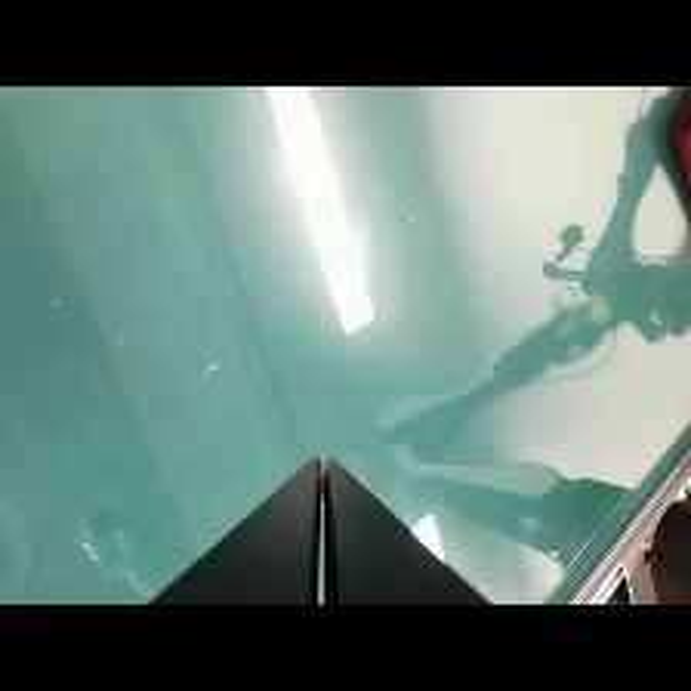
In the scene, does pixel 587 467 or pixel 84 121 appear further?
pixel 587 467

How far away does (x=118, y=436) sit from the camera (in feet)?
1.15

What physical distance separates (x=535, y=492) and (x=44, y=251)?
1.391 feet

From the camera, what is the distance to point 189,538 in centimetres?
38.4

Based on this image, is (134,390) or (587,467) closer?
(134,390)

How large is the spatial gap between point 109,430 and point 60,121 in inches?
5.49

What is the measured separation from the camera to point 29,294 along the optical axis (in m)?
0.32

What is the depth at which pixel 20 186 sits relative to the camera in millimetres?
310

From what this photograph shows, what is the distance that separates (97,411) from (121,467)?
1.21 inches

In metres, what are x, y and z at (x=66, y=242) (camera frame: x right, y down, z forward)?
(-0.112, -0.051, 0.326)

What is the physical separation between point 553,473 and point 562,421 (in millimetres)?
43

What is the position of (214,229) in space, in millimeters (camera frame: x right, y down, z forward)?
(-54, -64, 373)

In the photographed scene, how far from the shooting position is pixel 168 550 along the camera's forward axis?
0.38 meters

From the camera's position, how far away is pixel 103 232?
336 millimetres

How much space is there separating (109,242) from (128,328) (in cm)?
4.1

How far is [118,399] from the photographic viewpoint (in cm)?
34.9

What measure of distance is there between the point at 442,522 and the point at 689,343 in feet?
1.23

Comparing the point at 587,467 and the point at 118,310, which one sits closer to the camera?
the point at 118,310

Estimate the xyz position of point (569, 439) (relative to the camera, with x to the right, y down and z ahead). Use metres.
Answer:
(0.205, 0.068, 0.614)

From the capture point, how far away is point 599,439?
2.115 feet

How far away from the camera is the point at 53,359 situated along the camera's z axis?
327mm
